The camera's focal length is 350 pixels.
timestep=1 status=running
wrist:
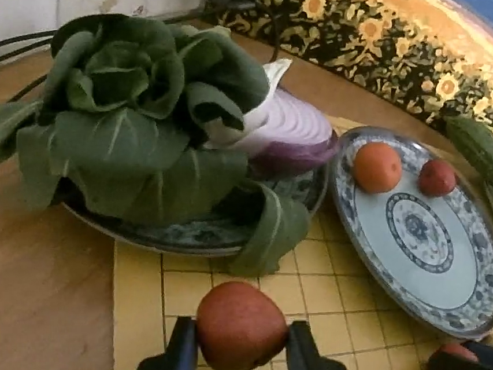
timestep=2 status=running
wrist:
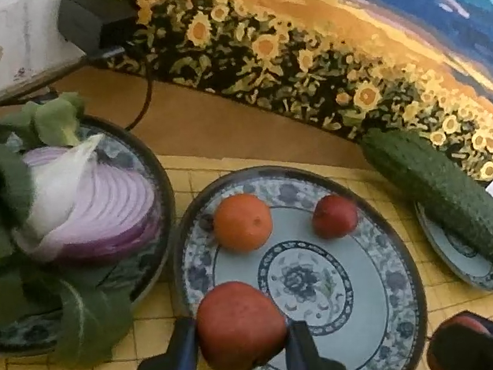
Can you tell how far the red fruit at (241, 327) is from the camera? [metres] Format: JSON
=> {"answer_m": 0.106}
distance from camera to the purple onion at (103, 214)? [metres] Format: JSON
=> {"answer_m": 0.152}
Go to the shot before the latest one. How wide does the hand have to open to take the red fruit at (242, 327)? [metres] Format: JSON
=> {"answer_m": 0.029}
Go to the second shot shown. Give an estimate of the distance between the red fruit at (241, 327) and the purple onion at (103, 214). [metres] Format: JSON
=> {"answer_m": 0.086}
